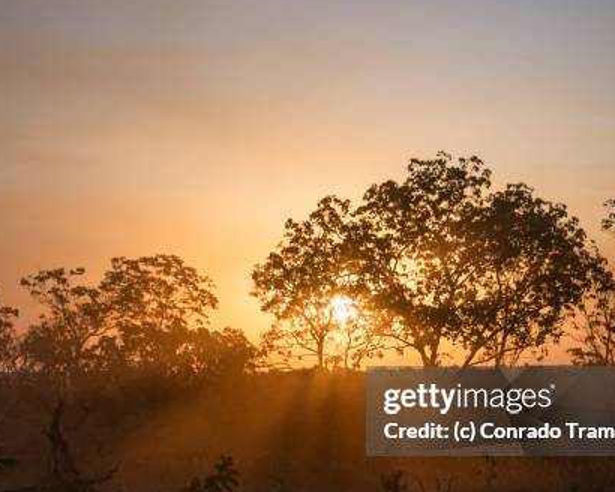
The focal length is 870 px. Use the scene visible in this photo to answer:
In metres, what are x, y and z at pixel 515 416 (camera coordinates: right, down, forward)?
(6.25, 5.13, 26.25)

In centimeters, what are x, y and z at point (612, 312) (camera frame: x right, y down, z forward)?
(1493, 329, 4304)

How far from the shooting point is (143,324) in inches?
1768

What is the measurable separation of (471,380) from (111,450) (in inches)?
483

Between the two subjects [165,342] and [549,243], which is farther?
[165,342]

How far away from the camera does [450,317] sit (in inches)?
1224

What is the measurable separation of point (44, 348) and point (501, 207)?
86.1 feet

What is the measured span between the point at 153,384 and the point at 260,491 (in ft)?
41.2

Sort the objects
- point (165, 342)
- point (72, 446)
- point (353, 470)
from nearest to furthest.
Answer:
point (353, 470) < point (72, 446) < point (165, 342)

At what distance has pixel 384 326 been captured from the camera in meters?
32.7

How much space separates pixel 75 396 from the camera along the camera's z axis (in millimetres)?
32472

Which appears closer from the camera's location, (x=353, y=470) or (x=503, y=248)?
(x=353, y=470)

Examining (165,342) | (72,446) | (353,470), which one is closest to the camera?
(353,470)

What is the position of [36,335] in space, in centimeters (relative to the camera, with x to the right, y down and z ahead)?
(-1505, 496, 4795)

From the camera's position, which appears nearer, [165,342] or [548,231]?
[548,231]

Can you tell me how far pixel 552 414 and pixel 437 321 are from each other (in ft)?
20.9

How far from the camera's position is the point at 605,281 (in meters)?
33.9

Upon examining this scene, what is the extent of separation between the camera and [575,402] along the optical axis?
1018 inches

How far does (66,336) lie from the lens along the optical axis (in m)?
47.7

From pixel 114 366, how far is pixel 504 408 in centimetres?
1855

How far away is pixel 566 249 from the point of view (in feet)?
106

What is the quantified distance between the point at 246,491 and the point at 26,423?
56.2ft

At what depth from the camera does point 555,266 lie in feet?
105
